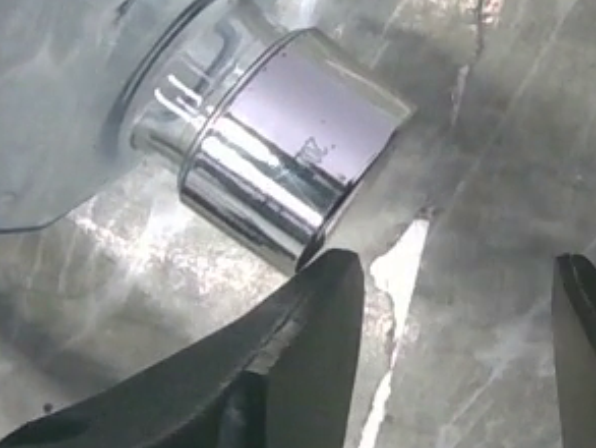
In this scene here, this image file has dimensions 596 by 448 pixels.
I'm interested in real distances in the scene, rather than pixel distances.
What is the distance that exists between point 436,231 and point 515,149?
0.078ft

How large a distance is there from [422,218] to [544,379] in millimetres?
43

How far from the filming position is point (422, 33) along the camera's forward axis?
0.568 feet

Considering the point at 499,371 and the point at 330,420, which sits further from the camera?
the point at 499,371

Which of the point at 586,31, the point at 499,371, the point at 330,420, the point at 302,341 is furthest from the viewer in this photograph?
the point at 499,371

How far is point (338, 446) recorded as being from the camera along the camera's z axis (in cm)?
13.8

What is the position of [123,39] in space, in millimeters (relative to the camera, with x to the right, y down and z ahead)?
(-22, -25, 123)

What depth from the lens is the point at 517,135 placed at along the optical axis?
0.172 m

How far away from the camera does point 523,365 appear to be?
0.600 ft

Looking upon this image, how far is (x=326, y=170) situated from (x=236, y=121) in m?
0.015

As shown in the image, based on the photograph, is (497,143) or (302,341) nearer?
(302,341)

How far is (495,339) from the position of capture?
0.183m

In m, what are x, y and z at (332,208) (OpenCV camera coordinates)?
(0.005, -0.002, 0.130)

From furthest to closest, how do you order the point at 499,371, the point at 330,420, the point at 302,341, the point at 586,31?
the point at 499,371
the point at 586,31
the point at 330,420
the point at 302,341

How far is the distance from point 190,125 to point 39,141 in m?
0.020

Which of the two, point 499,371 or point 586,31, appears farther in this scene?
point 499,371

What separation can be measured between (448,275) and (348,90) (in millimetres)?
66

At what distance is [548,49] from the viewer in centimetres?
16.6

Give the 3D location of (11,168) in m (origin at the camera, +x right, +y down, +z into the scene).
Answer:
(-0.039, -0.008, 0.133)

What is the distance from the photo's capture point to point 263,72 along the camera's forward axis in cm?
13.1

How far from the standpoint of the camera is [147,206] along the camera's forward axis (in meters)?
0.202

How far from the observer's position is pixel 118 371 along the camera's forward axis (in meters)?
0.214
